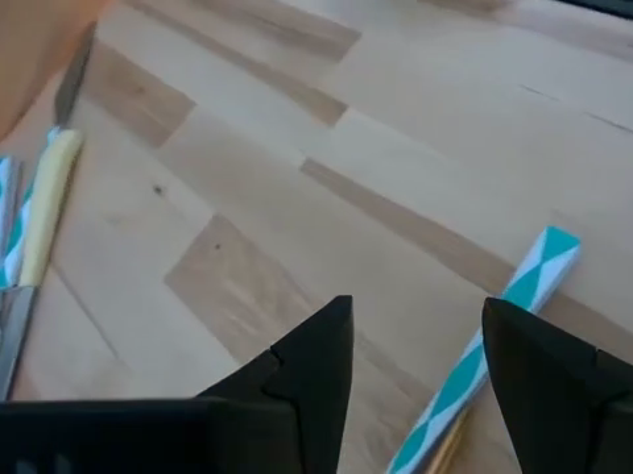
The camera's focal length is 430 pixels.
Input: Is the list [the blade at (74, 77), the teal-and-white striped handle at (546, 265)] already sorted by image x from smallest to largest, with x growing rightward?
Output: yes
Input: If the true camera distance of the yellow handle at (62, 152) were mistakenly recorded as the distance of the teal-and-white striped handle at (546, 265), would the recorded value for the teal-and-white striped handle at (546, 265) be too low or too high?
Output: too high
Input: If you slide a card upward over the picture from the bottom, which of the blade or the teal-and-white striped handle at (546, 265) disappears sooner?
Output: the teal-and-white striped handle
Input: For a grab at the centre of this view, which way would the grab be too far relative to the blade, left or right?
Output: right
Input: Would the lens need a shorter focus distance for the teal-and-white striped handle at (546, 265) than for the blade?
Output: yes
Input: In the camera image, which side of the yellow handle at (62, 152), right or left, is the one farther from the gripper?
Output: left
